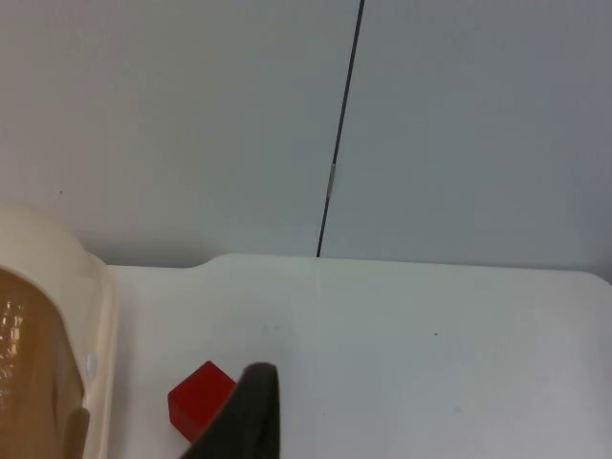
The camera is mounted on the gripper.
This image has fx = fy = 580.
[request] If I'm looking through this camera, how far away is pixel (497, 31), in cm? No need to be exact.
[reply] 51 cm.
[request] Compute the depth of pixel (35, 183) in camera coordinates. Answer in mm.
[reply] 613 mm.
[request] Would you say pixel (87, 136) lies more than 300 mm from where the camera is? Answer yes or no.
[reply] Yes.
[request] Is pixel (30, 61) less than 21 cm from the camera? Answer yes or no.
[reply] No.
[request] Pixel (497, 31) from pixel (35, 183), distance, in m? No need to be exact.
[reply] 0.47 m.
